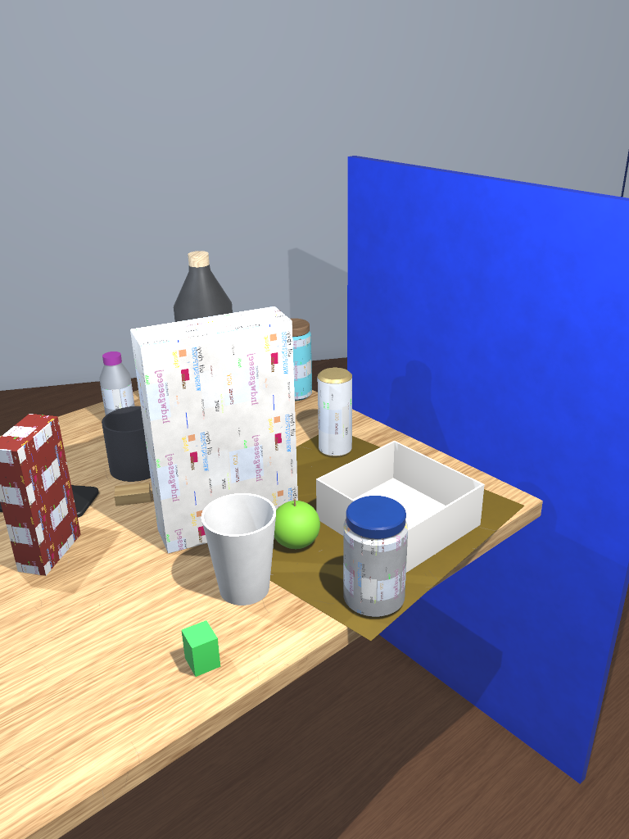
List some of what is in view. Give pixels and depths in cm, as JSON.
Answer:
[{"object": "block", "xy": [201, 648], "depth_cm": 79.1}]

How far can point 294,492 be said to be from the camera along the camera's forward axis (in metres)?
1.030

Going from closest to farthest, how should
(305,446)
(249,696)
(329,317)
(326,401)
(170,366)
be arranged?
(249,696)
(170,366)
(326,401)
(305,446)
(329,317)

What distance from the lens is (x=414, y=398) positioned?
1.675 m

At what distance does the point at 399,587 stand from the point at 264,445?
0.826ft

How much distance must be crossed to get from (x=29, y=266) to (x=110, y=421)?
2.401 m

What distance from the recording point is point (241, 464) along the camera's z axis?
976mm

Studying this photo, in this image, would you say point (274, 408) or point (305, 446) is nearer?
point (274, 408)

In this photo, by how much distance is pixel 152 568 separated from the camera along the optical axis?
0.965 metres

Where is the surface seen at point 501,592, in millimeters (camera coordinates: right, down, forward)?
(408, 378, 1660)

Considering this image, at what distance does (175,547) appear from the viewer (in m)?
0.990

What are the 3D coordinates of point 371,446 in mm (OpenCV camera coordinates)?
(92, 43, 1229)

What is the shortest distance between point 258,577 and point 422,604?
1.094 m

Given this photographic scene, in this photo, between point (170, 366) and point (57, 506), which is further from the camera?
point (57, 506)

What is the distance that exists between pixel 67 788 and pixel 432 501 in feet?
1.946

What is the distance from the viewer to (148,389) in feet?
2.890

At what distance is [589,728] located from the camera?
1591 millimetres

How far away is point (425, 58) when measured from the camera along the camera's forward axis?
3219 mm
